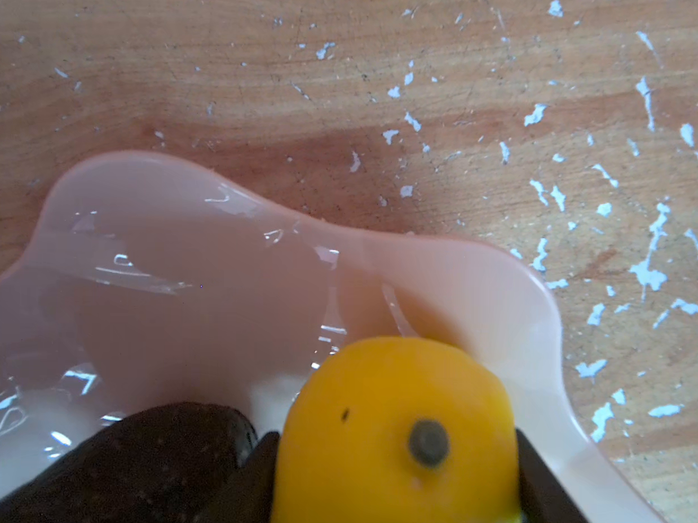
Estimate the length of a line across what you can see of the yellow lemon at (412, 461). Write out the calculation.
Real size: about 4.7 cm
Edge pixels: (276, 461), (517, 461)
Size in pixels = 517 - 276 = 241 px
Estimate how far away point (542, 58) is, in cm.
16.7
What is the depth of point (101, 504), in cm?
8.7
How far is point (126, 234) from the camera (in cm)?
9.8
